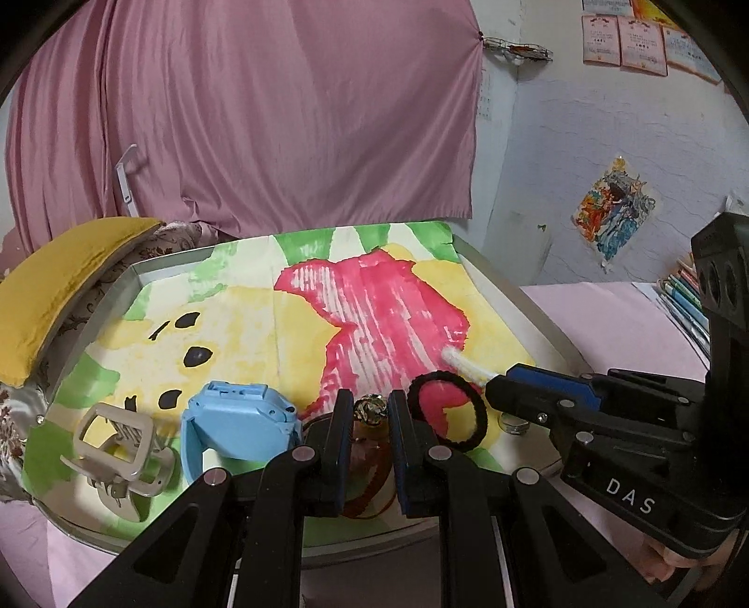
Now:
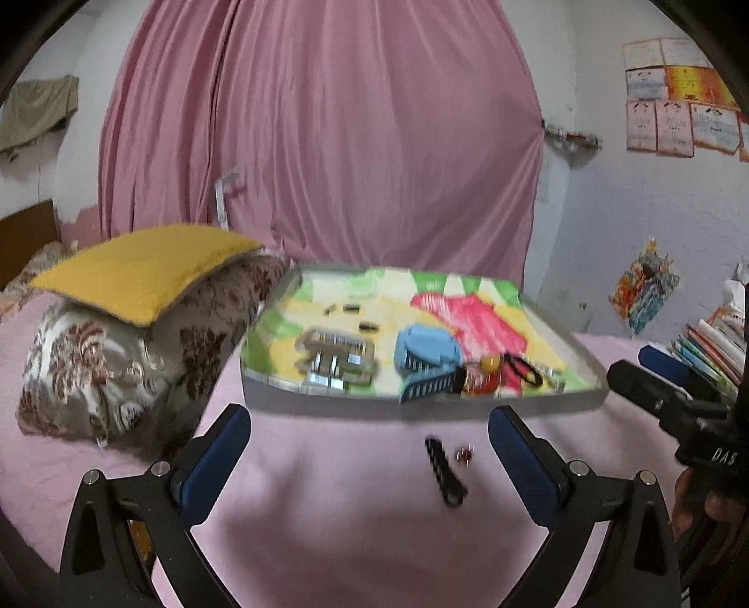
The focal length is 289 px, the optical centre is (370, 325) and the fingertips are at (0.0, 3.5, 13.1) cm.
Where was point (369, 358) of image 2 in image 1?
[141, 460]
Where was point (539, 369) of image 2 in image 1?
[483, 389]
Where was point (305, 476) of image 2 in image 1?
out of view
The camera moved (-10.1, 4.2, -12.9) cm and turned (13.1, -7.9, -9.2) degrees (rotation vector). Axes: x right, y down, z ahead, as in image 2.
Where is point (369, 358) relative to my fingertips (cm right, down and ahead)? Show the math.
Match in image 1: (141, 460)
Lens distortion: too large to triangulate
Estimated depth ≈ 21.4 cm
Right of the camera = (x − centre x) × depth ÷ focal length = (369 − 370) × 21.4 ÷ 289 = -0.1 cm
Down from the camera = (y − centre y) × depth ÷ focal length = (358 − 325) × 21.4 ÷ 289 = 2.4 cm
Offset = (right, down, depth) − fingertips = (-0.1, 2.4, 21.4) − (0.0, 3.5, 13.1) = (-0.1, -1.1, 8.3) cm
Between the fingers? no
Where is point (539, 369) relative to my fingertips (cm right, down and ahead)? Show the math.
Match in image 1: (483, 389)
Lens distortion: significant, but it mostly cancels in the depth
Without the rotation = (483, 389) rotated by (-13.1, 7.9, 9.2) degrees = (526, 495)
Shift in y = 495 − 369 = 126 px
Pixels from centre = 495 − 325 = 170 px
Depth = (focal length × move down − pixels from centre × move ahead) ÷ shift = (289 × 4.2 − 170 × (-12.9)) ÷ 126 = (1213.8 − (-2193)) ÷ 126 = 3406.8 ÷ 126 = 27.0 cm
Right of the camera ≈ 18.2 cm
Down from the camera ≈ 4.7 cm
Offset = (right, down, depth) − fingertips = (18.2, 4.7, 27.0) − (0.0, 3.5, 13.1) = (18.2, 1.2, 13.9) cm
Between the fingers? no
